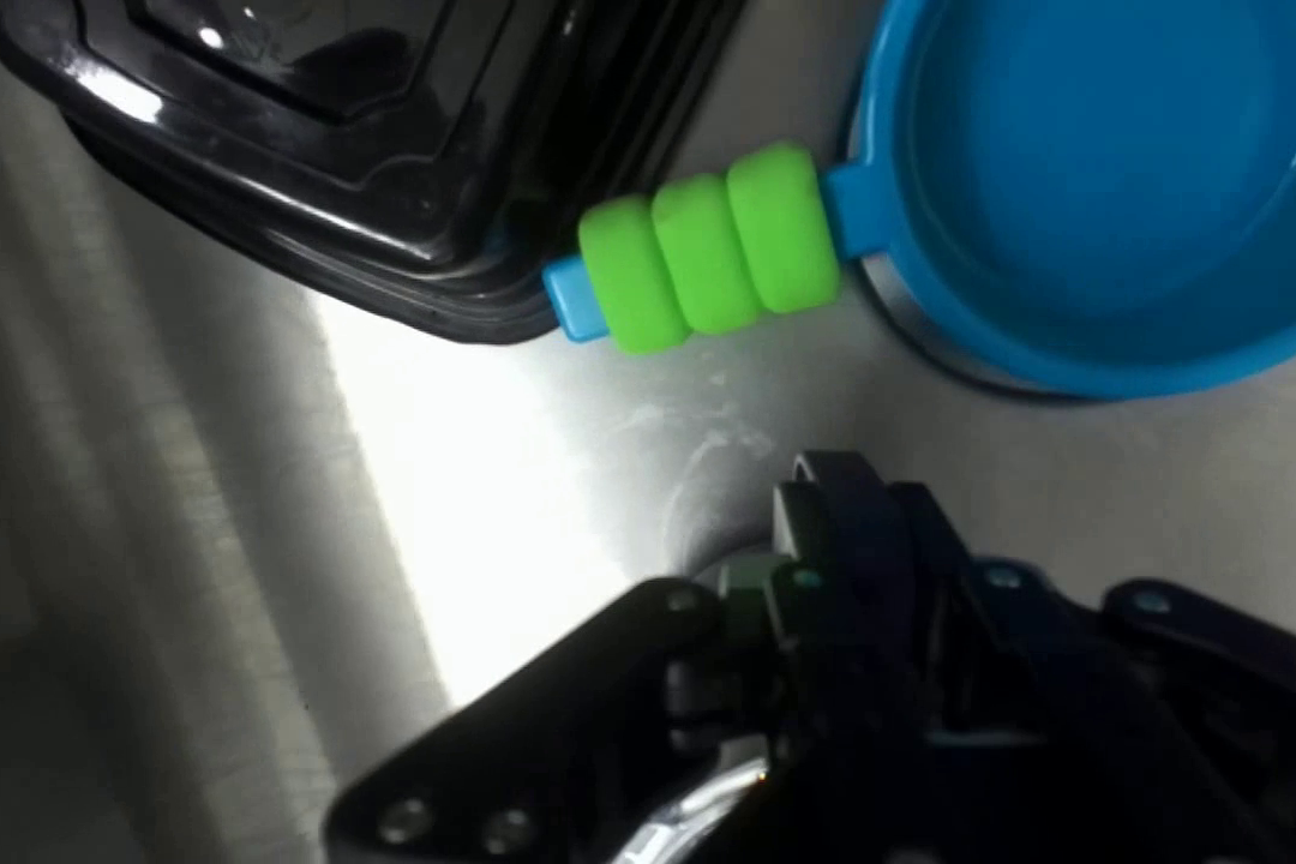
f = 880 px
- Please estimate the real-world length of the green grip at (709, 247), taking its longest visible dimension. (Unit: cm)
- 4.9 centimeters
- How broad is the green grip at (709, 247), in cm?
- 3.2 centimeters
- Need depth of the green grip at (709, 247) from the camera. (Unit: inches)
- 7.1 inches
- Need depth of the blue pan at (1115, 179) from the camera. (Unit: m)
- 0.209 meters
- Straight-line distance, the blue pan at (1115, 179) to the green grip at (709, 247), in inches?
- 4.1 inches
